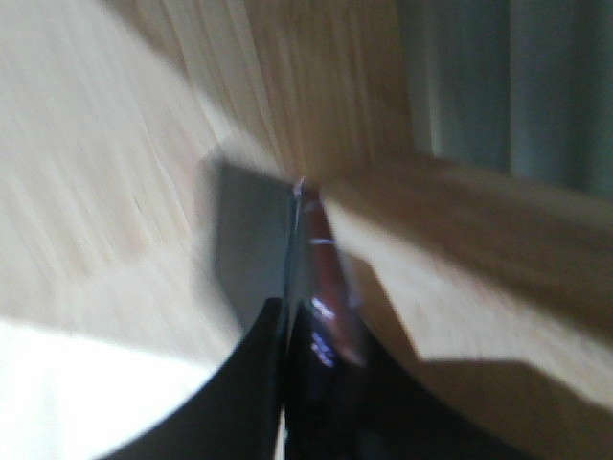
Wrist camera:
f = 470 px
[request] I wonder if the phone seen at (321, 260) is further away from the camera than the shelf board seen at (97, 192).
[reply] no
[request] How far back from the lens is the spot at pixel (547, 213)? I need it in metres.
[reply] 0.260 m
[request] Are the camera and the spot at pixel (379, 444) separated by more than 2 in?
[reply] yes
